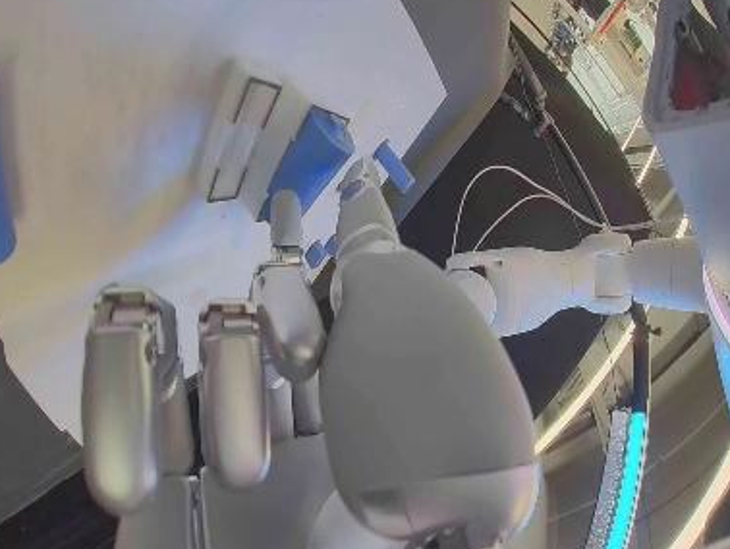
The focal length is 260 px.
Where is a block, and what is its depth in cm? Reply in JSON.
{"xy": [313, 159], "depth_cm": 12.6}
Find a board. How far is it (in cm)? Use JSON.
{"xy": [248, 140], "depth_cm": 10.8}
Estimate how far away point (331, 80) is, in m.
0.132
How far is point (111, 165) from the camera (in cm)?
7.4
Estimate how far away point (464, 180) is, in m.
0.657
